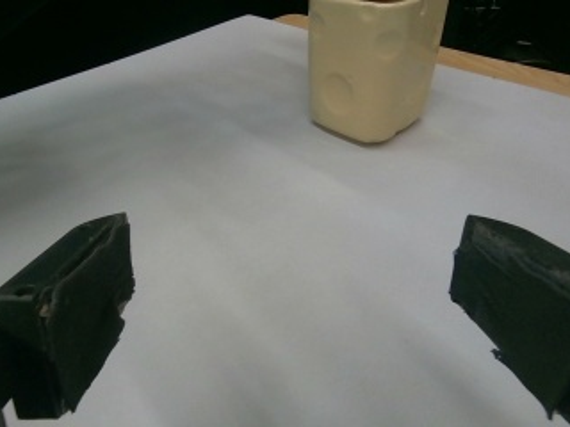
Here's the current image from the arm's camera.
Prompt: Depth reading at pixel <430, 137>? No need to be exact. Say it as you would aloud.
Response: three hundred thirty-two millimetres

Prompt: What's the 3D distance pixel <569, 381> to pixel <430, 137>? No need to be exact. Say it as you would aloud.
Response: two hundred eighty-eight millimetres

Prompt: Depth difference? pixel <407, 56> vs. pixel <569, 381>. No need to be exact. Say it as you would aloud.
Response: two hundred eleven millimetres

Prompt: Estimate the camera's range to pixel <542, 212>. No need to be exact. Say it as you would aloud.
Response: two hundred sixty-two millimetres

